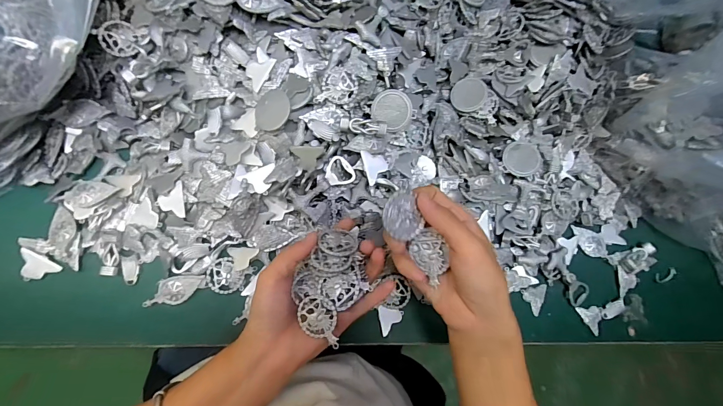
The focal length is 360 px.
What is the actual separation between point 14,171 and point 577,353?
1.401 metres

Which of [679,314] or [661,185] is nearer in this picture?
[661,185]

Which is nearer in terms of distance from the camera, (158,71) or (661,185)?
(158,71)

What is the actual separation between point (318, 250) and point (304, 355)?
85 mm

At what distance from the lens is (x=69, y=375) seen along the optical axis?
103.0 cm

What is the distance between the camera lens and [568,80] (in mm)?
411

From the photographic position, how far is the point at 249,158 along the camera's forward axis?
34.8cm

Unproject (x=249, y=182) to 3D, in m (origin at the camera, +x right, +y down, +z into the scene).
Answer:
(-0.107, -0.019, 0.345)

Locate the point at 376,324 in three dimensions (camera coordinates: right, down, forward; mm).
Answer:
(15, 126, 373)

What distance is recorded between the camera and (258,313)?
0.955 ft

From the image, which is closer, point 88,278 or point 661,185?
point 88,278

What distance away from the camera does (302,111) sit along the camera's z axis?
0.354 metres

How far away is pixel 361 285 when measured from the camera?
0.999 ft

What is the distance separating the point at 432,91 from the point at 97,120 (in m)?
0.342

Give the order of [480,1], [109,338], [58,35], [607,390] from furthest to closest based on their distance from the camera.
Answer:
[607,390] > [480,1] > [109,338] > [58,35]

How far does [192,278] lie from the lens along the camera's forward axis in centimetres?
35.1

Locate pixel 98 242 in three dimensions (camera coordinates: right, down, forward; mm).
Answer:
(-253, 38, 347)

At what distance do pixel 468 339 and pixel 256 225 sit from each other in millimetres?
221

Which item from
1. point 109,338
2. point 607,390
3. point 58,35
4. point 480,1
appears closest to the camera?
point 58,35

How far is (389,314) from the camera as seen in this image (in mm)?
372

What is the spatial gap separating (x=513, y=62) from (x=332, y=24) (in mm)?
213

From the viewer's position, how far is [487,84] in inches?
16.90

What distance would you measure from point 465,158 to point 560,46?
0.170 m
